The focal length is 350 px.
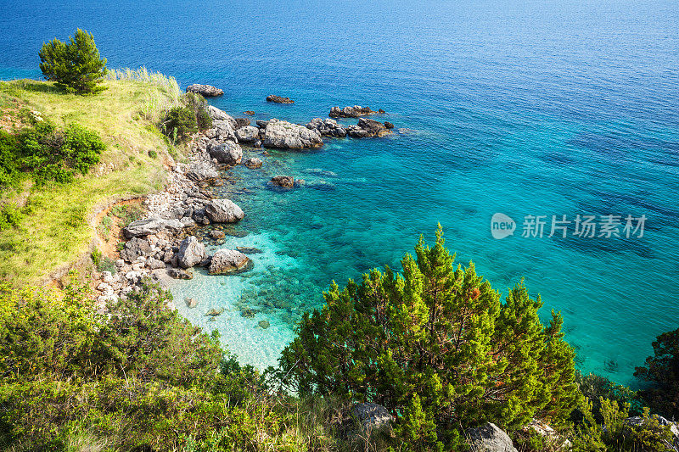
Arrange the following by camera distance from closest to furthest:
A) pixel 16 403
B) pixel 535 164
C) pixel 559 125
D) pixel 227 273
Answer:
pixel 16 403 < pixel 227 273 < pixel 535 164 < pixel 559 125

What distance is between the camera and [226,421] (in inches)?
429

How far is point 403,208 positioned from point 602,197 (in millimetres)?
26551

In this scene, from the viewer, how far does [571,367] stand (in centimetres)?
1525

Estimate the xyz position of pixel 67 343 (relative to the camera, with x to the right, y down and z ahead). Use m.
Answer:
(-10.45, 4.53, 13.40)

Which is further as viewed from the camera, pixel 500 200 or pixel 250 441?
pixel 500 200

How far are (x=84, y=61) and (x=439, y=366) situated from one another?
173 feet

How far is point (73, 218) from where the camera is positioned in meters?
28.8

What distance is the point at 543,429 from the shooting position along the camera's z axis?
1519 cm

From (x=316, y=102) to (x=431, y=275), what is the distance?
234ft

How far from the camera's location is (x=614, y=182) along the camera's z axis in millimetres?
49219

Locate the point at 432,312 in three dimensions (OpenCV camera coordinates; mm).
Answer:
(3970, 3698, 14906)

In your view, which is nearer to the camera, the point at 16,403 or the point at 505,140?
the point at 16,403

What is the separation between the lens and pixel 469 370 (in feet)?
43.3

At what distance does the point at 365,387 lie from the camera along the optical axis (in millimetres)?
15133

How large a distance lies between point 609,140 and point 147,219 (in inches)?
2851

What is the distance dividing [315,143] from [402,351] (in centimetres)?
4929

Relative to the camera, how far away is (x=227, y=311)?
90.0 feet

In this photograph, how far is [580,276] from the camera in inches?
1352

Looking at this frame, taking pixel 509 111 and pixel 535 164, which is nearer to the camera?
pixel 535 164

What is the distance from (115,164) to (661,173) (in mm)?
71733

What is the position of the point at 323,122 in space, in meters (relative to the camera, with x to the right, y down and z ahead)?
(-2.89, -19.05, 64.19)

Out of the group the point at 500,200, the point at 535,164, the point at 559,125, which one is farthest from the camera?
the point at 559,125
